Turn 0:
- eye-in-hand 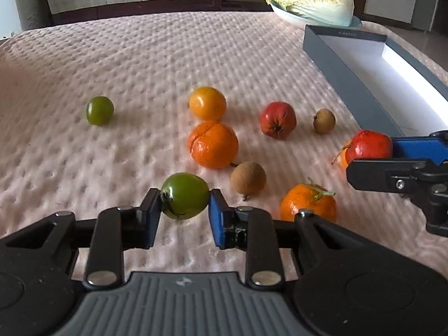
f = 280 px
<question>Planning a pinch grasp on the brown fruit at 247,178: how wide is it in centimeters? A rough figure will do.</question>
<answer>3 cm</answer>
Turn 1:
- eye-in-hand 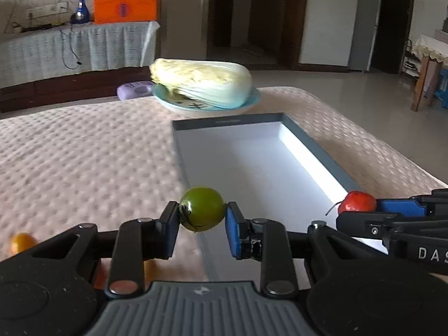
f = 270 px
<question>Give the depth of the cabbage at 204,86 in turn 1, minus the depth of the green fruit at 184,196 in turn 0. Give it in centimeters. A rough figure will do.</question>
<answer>32 cm</answer>
